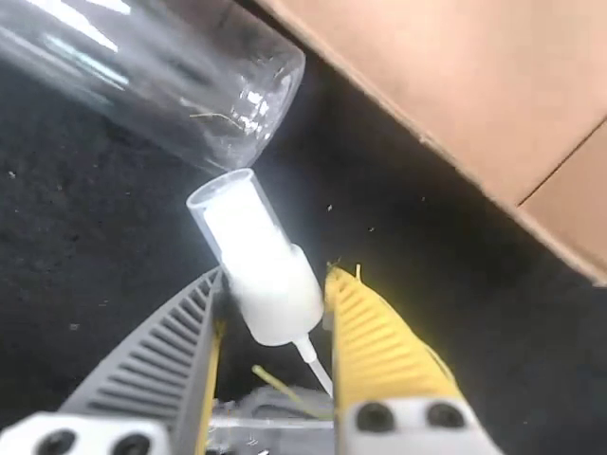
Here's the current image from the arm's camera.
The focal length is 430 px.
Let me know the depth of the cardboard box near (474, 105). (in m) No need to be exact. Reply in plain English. The cardboard box near (474, 105) is at a depth of 0.16 m.
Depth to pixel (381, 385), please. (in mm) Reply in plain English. Pixel (381, 385) sits 88 mm from the camera.
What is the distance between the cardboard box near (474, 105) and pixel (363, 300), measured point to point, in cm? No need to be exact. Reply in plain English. Taking depth into account, the cardboard box near (474, 105) and pixel (363, 300) are 9 cm apart.
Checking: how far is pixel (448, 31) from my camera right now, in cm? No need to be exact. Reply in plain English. Measured from the camera, pixel (448, 31) is 15 cm away.
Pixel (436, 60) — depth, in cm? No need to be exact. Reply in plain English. The camera sees pixel (436, 60) at a depth of 15 cm.
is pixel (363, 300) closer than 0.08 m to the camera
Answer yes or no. no
